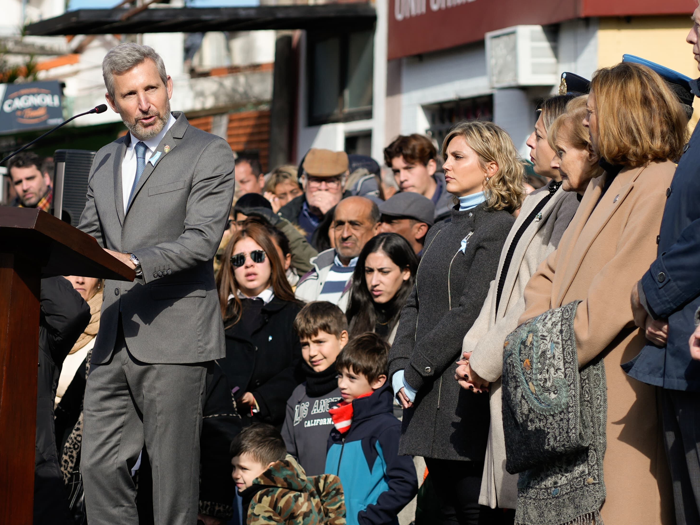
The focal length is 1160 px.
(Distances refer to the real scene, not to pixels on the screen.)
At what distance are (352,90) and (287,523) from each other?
11.9 meters

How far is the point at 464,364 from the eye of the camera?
4.71 metres

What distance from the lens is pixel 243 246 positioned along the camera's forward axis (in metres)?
7.26

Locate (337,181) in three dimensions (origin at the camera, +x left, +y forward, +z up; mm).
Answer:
(107, 9903, 698)

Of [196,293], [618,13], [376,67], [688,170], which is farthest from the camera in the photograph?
[376,67]

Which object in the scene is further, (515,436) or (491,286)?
(491,286)

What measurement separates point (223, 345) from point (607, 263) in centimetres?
174

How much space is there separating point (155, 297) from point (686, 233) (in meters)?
2.22

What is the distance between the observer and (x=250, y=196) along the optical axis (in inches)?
377

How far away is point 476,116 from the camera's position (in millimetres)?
14142

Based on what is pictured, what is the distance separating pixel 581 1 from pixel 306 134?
6.76 meters

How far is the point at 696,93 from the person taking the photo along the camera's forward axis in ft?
12.8

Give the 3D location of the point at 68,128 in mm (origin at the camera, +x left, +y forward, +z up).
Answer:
(5661, 23003, 2704)

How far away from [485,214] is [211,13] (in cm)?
1072

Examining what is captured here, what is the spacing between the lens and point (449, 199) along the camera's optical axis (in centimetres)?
811

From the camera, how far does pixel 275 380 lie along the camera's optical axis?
682 centimetres

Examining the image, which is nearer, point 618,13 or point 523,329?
point 523,329

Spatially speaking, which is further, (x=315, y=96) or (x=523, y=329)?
(x=315, y=96)

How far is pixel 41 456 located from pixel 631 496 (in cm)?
292

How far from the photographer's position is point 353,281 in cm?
687

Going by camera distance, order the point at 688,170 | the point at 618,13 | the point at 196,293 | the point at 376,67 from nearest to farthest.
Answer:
1. the point at 688,170
2. the point at 196,293
3. the point at 618,13
4. the point at 376,67

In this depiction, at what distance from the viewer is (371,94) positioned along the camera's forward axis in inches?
647

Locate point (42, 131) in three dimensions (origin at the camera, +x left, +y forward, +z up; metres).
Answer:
(6.29, 23.35, 2.67)
